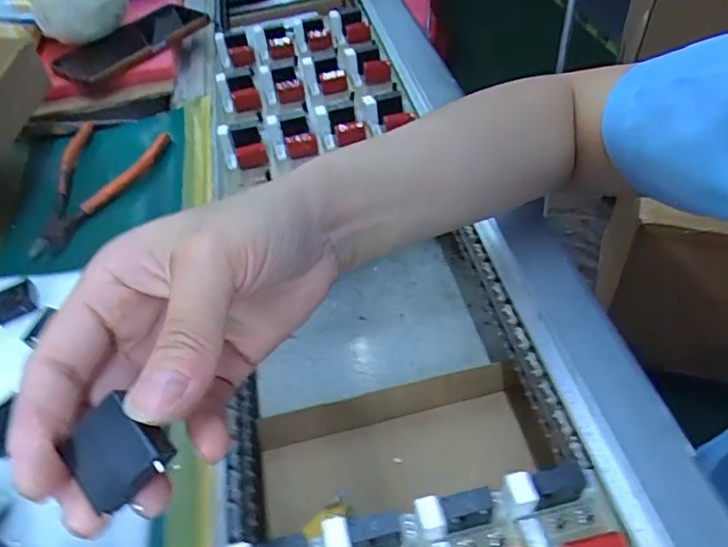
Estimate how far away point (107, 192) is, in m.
0.456
